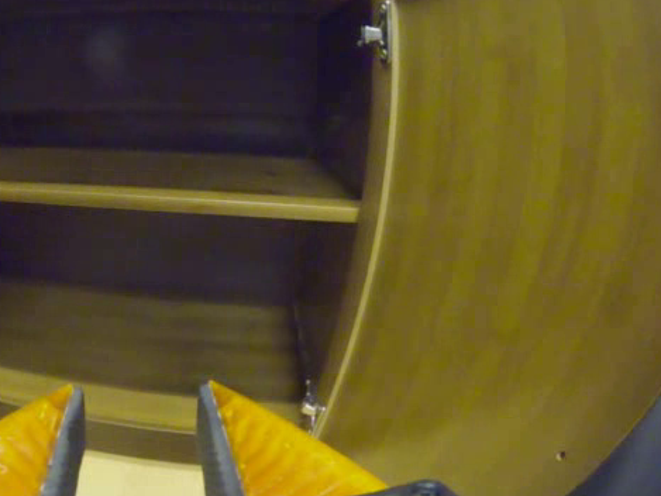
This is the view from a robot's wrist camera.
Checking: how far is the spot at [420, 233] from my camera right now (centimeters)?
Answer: About 29.8 centimeters
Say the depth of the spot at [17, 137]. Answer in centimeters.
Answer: About 50.0 centimeters
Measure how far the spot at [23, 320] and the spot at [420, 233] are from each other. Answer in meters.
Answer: About 0.551 meters
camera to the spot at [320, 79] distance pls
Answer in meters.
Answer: About 0.538 meters
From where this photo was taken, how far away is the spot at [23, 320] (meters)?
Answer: About 0.524 meters
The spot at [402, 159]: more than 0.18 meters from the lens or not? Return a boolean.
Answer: True
